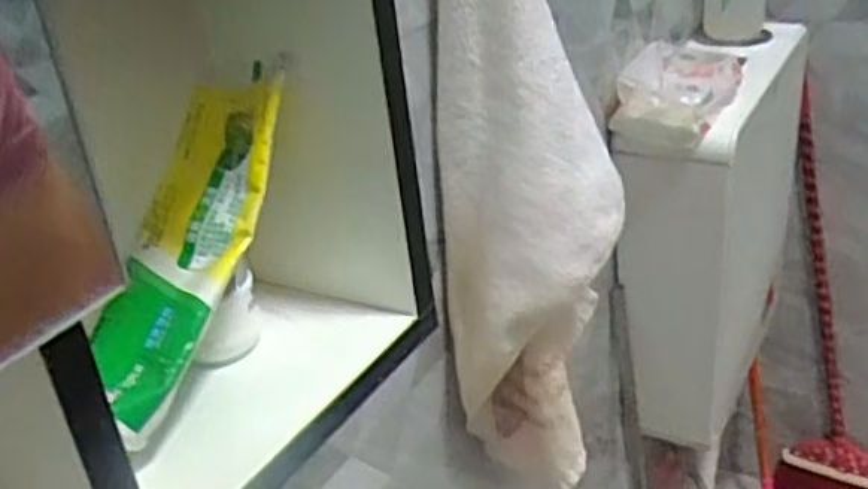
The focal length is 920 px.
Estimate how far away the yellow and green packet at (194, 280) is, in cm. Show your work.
Endpoints: (283, 69), (126, 450)
Actual span ~ 17.7 cm
Apparent span = sqrt((283 - 126)**2 + (450 - 69)**2) = 412 px
Depth = focal length * actual span / apparent span = 920 * 17.7 / 412 = 39.5 cm
